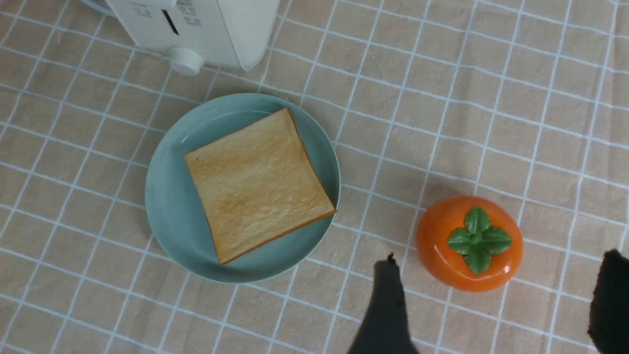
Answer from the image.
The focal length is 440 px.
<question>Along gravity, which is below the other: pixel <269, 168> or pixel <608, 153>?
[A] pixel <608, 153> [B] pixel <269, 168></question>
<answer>A</answer>
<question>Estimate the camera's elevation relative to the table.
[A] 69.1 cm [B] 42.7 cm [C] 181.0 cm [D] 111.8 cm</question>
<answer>B</answer>
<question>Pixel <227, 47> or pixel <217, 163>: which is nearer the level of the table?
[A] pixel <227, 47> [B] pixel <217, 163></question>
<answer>B</answer>
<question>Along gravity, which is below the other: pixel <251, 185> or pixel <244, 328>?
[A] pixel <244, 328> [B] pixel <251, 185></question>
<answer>A</answer>
